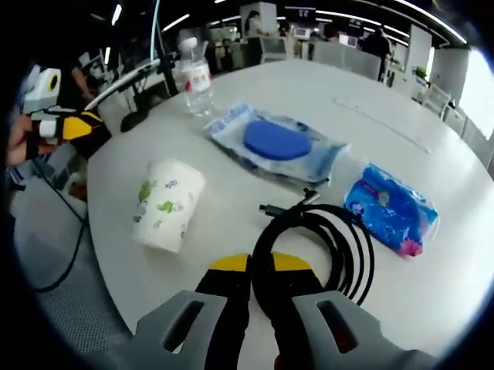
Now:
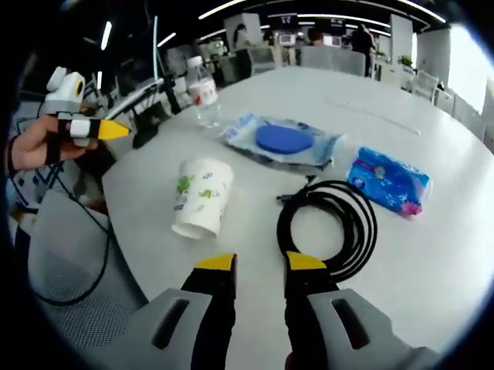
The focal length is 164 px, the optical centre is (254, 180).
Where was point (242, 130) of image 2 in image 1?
[231, 124]
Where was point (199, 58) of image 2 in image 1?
[194, 39]
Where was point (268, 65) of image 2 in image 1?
[279, 56]
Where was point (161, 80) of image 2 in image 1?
[157, 61]
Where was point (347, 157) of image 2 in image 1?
[349, 175]
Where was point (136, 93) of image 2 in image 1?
[131, 73]
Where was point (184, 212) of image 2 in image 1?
[141, 225]
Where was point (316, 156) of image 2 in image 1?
[311, 169]
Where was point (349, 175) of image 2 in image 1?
[347, 198]
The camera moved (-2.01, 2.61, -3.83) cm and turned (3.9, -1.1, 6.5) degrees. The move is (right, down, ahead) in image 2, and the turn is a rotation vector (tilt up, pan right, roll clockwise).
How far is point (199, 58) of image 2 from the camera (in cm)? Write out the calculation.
Match in image 1: (194, 39)
Lens distortion: too large to triangulate
Depth ≈ 26.4 cm
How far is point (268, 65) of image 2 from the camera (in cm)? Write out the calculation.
Match in image 1: (279, 56)
Lens distortion: too large to triangulate
Depth ≈ 209.1 cm
